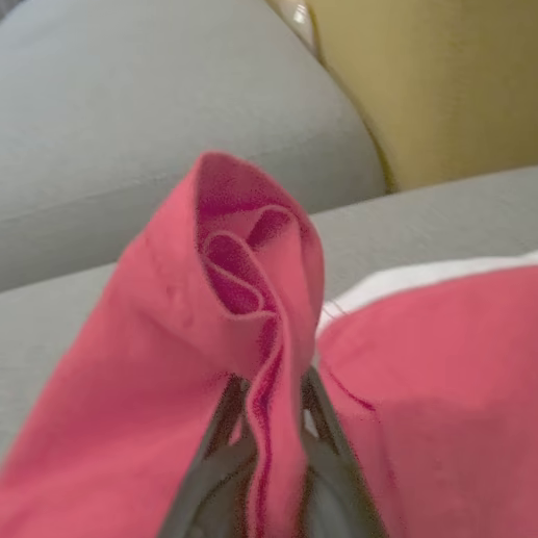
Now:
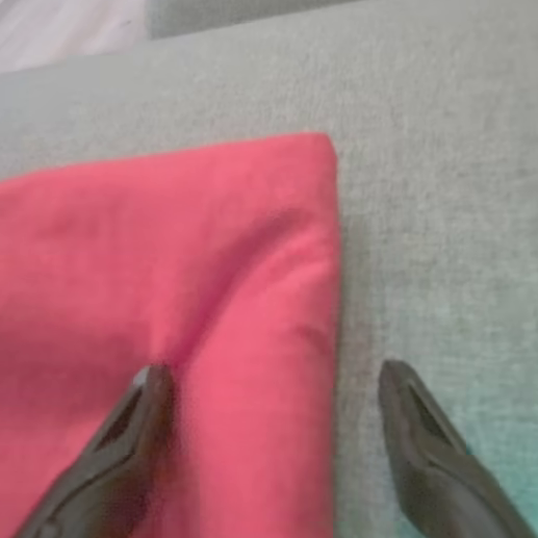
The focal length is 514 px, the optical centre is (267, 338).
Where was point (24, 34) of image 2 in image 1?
out of view
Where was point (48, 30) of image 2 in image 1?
out of view
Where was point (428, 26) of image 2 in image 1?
out of view
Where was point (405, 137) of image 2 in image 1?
out of view
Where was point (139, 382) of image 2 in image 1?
out of view
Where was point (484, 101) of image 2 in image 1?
out of view
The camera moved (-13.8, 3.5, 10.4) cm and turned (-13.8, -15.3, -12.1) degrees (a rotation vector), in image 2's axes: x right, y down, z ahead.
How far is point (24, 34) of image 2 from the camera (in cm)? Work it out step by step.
Same point in image 1: out of view, so can't triangulate
Depth by eye ≈ 133.3 cm
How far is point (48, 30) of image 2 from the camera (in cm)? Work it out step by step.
Same point in image 1: out of view, so can't triangulate
Depth by eye ≈ 130.2 cm
